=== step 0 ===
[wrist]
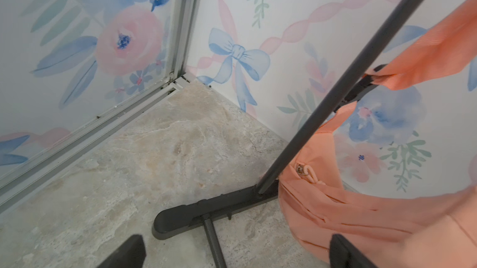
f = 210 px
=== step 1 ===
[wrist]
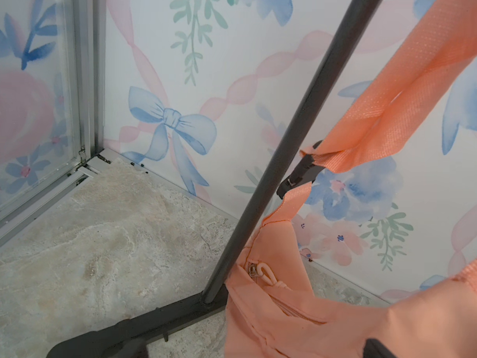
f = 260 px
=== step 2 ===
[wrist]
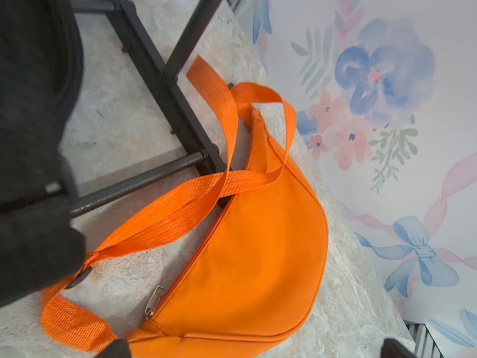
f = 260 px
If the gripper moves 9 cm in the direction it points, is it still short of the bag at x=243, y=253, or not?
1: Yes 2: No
1
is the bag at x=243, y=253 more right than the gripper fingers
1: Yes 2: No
2
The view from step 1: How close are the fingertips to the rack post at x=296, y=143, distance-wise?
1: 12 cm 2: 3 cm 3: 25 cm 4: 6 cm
1
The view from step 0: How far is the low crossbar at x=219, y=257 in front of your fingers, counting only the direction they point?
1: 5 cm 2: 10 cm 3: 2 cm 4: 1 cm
2
